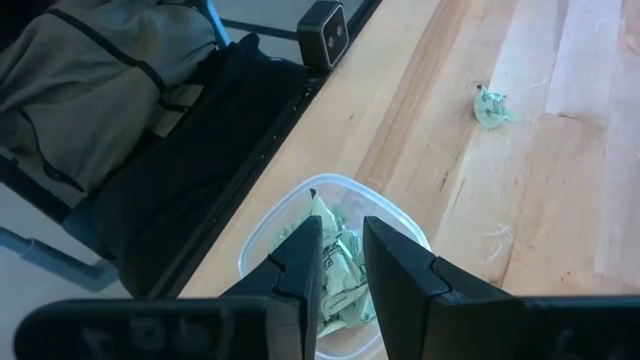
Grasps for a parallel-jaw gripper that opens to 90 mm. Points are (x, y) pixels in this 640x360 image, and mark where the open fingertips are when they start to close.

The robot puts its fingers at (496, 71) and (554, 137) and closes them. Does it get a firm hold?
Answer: No

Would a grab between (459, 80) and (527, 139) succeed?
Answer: Yes

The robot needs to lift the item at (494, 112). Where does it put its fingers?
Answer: [[460, 86], [521, 134]]

